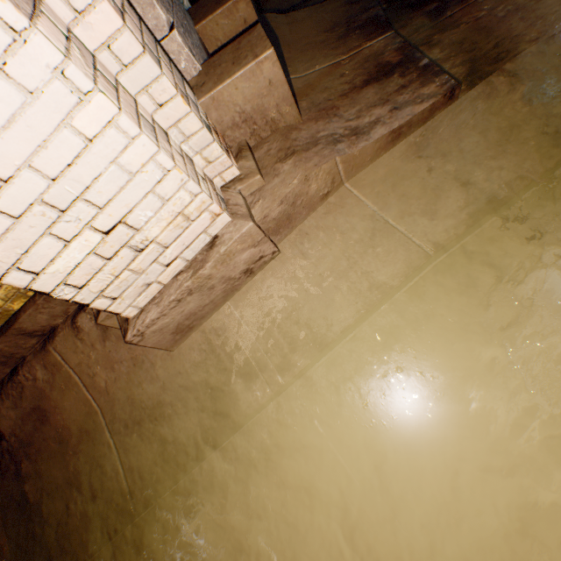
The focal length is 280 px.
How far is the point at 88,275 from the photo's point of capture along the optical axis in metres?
1.35

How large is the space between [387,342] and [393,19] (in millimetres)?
2522

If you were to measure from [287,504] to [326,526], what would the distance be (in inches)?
8.7

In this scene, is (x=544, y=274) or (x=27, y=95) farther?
(x=544, y=274)

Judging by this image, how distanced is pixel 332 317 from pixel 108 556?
215 cm

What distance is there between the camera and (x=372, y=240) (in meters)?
1.71

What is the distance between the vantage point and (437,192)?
5.43ft

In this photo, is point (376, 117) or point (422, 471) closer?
point (422, 471)

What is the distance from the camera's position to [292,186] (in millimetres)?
1641

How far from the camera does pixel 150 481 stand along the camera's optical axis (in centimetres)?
176

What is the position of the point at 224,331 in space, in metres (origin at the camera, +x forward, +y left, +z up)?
(1.88, 0.37, -0.34)

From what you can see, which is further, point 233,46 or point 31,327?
point 31,327

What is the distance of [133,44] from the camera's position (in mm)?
1097

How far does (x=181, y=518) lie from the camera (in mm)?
1731

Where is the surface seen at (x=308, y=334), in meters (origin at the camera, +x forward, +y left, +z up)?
(1.68, -0.17, -0.32)

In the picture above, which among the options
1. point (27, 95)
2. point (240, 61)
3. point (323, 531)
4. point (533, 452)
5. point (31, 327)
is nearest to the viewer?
point (27, 95)

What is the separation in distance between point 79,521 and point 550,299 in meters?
3.09

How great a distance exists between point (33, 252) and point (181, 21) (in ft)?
5.29

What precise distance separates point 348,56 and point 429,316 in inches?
77.7

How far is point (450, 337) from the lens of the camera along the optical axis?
4.91 feet

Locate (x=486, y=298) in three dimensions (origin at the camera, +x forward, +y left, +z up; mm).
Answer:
(1492, -1093, -96)

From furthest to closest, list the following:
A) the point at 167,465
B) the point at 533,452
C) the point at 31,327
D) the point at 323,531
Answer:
the point at 31,327, the point at 167,465, the point at 323,531, the point at 533,452

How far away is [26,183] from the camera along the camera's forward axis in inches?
39.3
